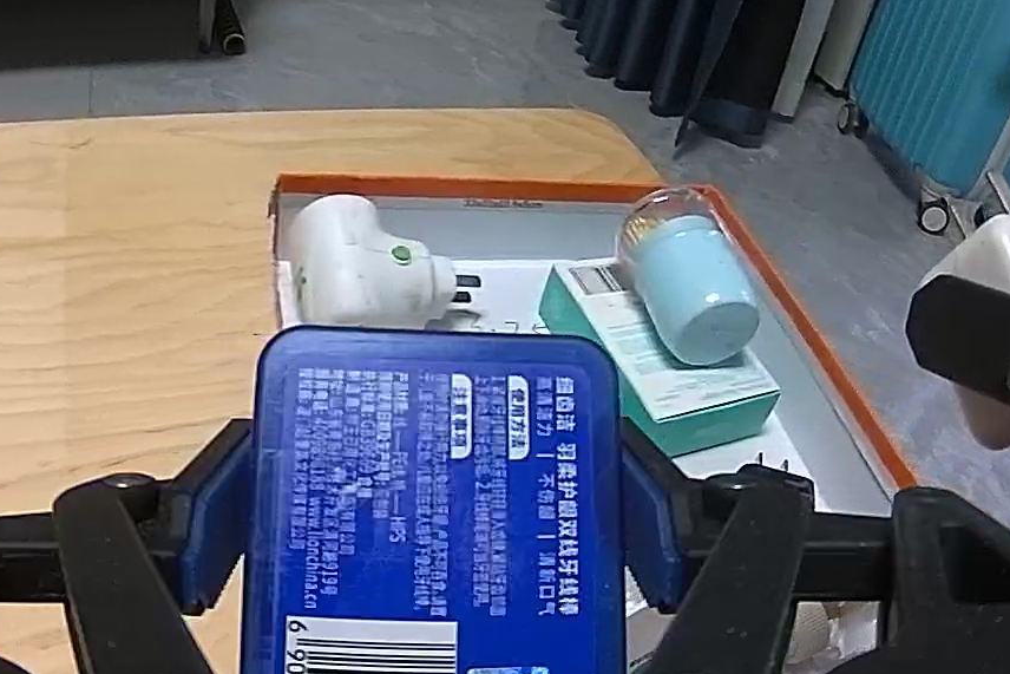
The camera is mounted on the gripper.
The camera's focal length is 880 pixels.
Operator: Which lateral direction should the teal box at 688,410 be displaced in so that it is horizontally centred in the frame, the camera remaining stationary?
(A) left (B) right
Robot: (A)
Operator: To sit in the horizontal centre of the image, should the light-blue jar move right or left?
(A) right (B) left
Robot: (B)
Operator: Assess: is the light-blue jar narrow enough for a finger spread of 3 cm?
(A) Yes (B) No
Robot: (B)
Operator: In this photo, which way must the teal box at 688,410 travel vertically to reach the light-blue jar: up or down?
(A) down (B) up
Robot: (B)
